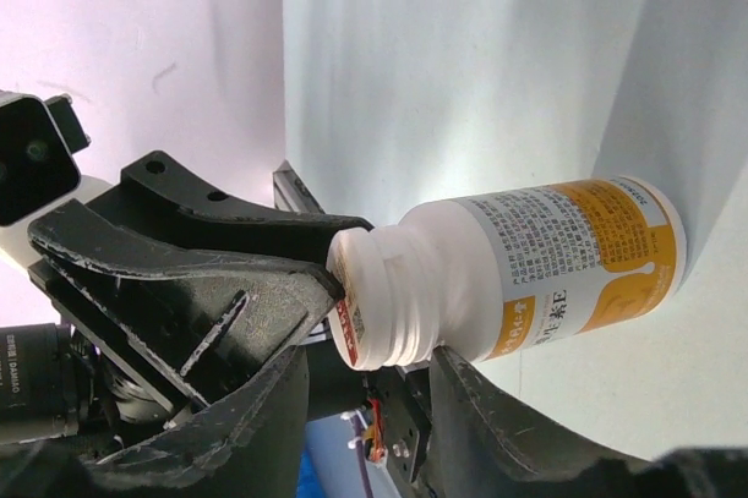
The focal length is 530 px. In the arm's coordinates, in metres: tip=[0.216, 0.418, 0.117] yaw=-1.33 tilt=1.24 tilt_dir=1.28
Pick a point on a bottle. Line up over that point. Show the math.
Bottle: pixel (503, 269)
Where the gripper would land: (641, 304)
Error right in the picture ≈ 0.011 m (measured parallel to the ground, though from here the point appears left of the landing spot)
Error up in the picture ≈ 0.025 m
Picture right, in the arm's axes = (cos(yaw), sin(yaw)) = (cos(-1.33), sin(-1.33)) = (0.238, -0.971)
Picture up, in the arm's axes = (-sin(yaw), cos(yaw)) = (0.971, 0.238)
Move = error right × picture right + error up × picture up = 0.011 × (0.238, -0.971) + 0.025 × (0.971, 0.238) = (0.027, -0.005) m
New position = tip + move = (0.216, 0.418) + (0.027, -0.005) = (0.243, 0.413) m
Length of the move = √(0.027² + (-0.005)²) = 0.027 m
Lined up already (within 0.02 m)? 0.027 ≥ 0.02, so no
